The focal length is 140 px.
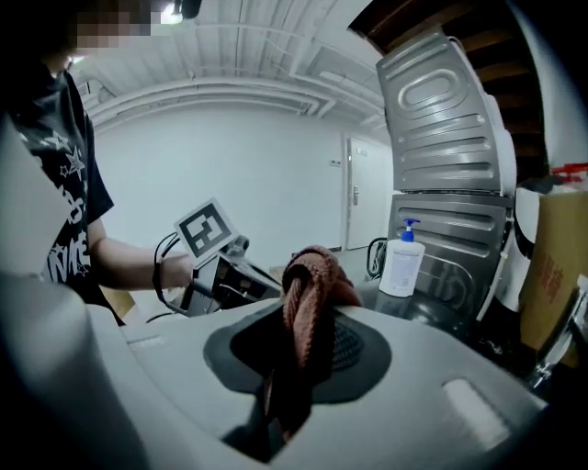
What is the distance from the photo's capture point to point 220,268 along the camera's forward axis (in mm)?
155

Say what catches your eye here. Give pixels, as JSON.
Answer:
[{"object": "rust-red terry cloth", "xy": [309, 297]}]

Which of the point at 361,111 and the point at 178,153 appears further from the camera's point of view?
the point at 361,111

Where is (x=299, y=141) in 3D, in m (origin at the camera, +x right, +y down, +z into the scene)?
(0.037, -1.330, 1.842)

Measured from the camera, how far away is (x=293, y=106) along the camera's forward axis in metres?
1.603

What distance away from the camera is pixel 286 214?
1.967m

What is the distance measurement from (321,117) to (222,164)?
1.692 metres

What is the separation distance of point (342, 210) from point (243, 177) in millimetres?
1639

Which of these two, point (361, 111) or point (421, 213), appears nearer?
point (421, 213)

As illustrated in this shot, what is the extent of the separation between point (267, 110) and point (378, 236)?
301.0 centimetres

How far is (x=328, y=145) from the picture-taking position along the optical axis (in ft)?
6.582

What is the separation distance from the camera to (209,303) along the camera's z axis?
0.155 metres

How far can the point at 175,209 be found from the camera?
4.712 ft

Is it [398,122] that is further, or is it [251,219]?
[251,219]

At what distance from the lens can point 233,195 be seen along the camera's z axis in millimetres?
1680

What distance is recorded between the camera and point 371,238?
2619 mm

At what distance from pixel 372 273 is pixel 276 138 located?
2.134 meters

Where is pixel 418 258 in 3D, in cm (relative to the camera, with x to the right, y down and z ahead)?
(29.0, 6.3, 26.6)
